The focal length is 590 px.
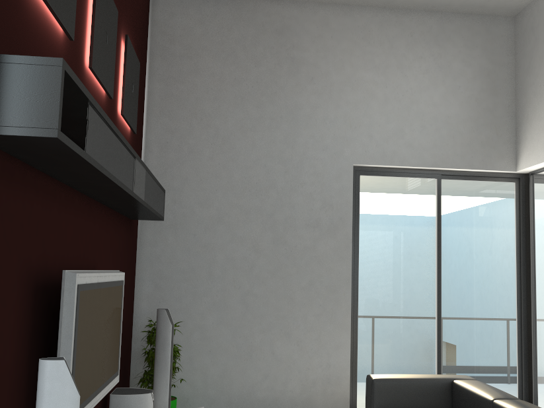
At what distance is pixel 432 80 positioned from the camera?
6.52 m

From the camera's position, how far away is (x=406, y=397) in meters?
4.79

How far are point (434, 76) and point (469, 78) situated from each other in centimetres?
41

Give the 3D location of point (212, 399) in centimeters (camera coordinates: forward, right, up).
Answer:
(595, -60, -199)

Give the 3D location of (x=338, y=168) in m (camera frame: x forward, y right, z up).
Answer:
(6.32, 0.72, 0.39)

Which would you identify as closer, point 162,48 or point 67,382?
point 67,382

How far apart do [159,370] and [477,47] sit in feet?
15.9

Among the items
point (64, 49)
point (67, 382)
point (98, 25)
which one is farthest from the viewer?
point (98, 25)

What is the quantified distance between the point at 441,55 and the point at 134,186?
416 centimetres

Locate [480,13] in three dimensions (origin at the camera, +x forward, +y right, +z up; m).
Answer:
(6.63, 2.37, 2.17)

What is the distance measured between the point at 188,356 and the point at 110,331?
7.50 feet

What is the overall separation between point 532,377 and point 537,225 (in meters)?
1.64

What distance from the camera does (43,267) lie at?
3.04 metres

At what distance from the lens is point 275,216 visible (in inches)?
245

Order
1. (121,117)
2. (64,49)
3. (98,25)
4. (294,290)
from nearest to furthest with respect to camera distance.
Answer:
(64,49) < (98,25) < (121,117) < (294,290)

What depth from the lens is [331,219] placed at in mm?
6254

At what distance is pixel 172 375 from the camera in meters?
5.71

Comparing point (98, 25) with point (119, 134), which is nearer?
point (119, 134)

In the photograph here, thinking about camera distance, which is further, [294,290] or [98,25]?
[294,290]

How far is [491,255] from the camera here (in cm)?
647

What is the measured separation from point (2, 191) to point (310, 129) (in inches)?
168

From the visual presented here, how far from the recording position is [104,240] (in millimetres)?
4467

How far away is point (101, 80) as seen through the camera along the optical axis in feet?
13.0
